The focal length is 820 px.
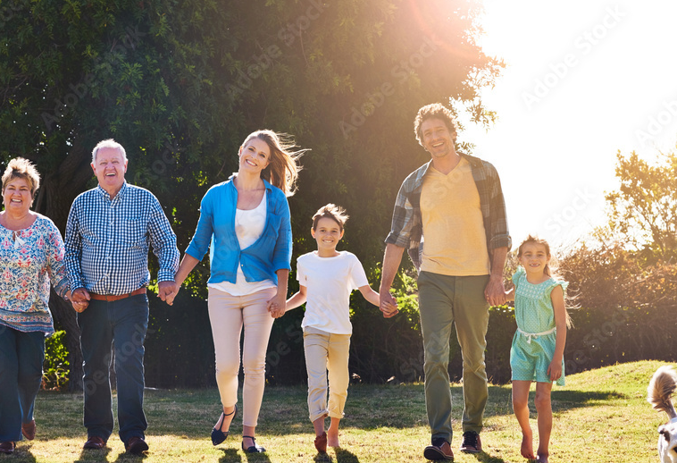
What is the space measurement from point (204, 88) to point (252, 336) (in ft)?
20.6

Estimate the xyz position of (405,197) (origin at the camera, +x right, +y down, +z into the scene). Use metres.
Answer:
(0.50, -0.25, 6.20)

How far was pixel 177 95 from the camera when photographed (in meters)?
11.2

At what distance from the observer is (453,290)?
588cm

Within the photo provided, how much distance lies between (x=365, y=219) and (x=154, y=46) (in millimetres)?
4268

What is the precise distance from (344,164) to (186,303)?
4.78m

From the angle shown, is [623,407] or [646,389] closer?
[623,407]

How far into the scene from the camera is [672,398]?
466 cm

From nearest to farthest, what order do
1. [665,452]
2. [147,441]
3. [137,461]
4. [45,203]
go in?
[665,452] → [137,461] → [147,441] → [45,203]

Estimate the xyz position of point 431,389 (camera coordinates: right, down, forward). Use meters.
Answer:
(0.66, 1.11, 5.75)

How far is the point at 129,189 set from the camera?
6.16m

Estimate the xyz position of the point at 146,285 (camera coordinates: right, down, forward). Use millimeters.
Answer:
(-1477, 417, 6270)

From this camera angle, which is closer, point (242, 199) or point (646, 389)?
point (242, 199)

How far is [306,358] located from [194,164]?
6207 mm

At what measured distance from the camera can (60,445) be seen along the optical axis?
6186mm

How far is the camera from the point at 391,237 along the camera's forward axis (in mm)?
6228

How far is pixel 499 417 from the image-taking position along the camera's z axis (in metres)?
8.47

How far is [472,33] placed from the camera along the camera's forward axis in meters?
14.3

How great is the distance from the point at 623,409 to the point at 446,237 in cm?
417

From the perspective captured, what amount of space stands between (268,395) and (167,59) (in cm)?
497

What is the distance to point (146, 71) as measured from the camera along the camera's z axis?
10762 mm

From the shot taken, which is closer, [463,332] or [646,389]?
[463,332]

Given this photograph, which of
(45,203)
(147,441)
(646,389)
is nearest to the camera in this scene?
(147,441)
